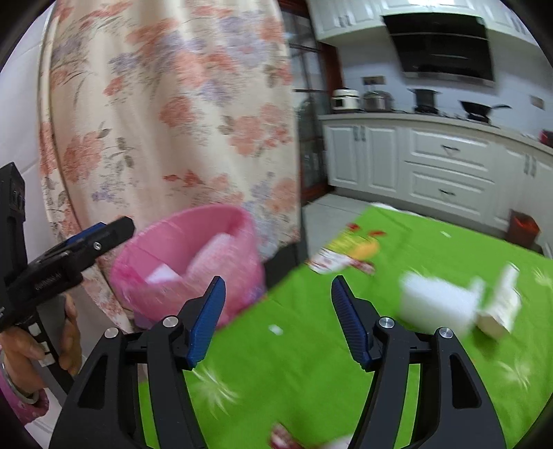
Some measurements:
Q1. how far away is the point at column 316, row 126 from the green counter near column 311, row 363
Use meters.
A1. 2.207

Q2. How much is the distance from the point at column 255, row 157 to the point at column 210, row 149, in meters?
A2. 0.151

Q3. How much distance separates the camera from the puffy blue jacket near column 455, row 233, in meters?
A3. Not visible.

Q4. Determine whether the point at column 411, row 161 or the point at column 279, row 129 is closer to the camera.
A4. point at column 279, row 129

